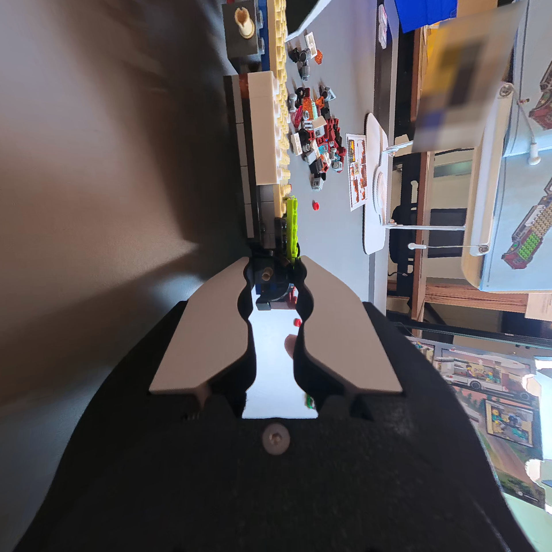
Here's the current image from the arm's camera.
Comparing how far point (63, 288) and point (432, 303) are from the camera, the farther is point (432, 303).
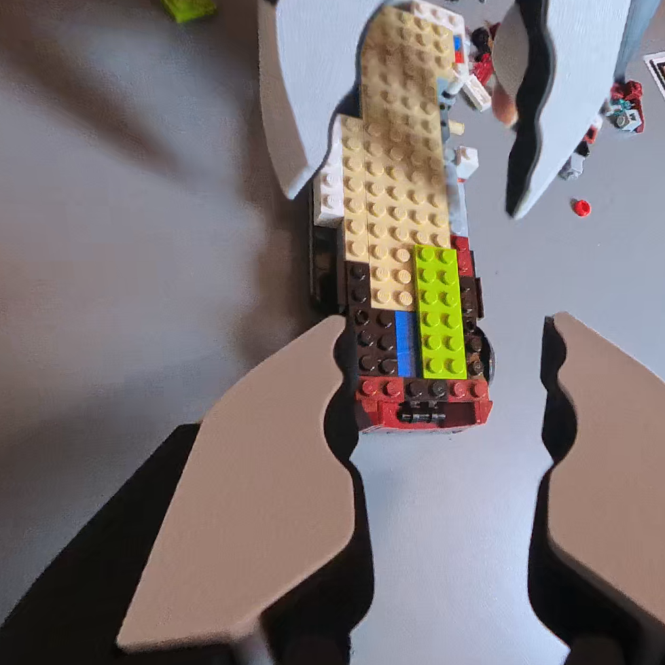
Comparing how far point (640, 249) and point (339, 54) are from the camera, the farther is point (640, 249).
